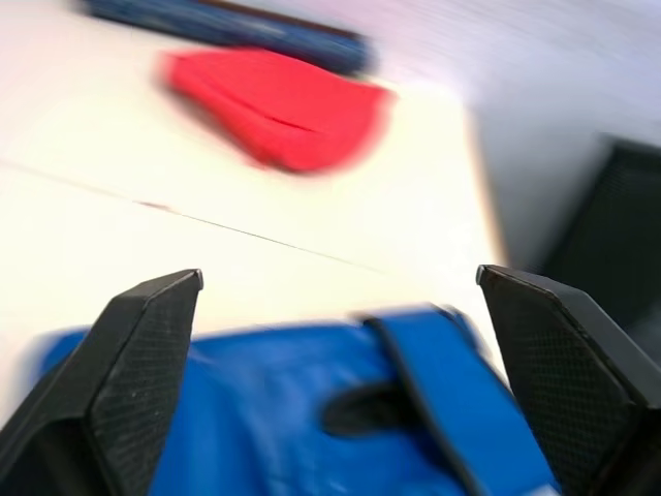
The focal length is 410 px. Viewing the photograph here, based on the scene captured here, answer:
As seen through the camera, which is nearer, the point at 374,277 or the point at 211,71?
the point at 374,277

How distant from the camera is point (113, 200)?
303mm

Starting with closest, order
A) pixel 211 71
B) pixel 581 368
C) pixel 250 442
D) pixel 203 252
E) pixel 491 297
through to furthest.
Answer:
1. pixel 581 368
2. pixel 491 297
3. pixel 250 442
4. pixel 203 252
5. pixel 211 71

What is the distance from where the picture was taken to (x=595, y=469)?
0.064m

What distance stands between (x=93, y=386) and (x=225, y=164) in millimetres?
338

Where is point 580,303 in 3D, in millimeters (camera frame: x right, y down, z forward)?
(46, 10, 72)

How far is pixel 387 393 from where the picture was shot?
0.203m

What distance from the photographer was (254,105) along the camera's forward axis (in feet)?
1.279

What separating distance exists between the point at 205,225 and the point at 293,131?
0.129 meters

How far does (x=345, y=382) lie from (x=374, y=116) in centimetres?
33.9

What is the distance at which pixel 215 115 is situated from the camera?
1.283ft

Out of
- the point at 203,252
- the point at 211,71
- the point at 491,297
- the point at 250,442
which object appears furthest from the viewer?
the point at 211,71

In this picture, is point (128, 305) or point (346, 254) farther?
point (346, 254)

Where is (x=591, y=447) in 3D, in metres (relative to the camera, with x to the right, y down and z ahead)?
(0.043, 0.032, 0.065)

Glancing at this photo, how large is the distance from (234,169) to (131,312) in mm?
315

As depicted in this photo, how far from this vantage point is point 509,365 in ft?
0.298

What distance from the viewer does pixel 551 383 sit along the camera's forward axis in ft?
0.240

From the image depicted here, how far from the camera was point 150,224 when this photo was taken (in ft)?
0.965

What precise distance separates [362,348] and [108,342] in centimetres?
16.8

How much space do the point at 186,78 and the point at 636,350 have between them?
0.432 meters

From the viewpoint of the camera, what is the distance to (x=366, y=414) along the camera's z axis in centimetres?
19.4

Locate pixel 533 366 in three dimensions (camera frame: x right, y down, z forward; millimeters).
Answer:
(40, 23, 78)

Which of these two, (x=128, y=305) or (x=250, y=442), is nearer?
(x=128, y=305)
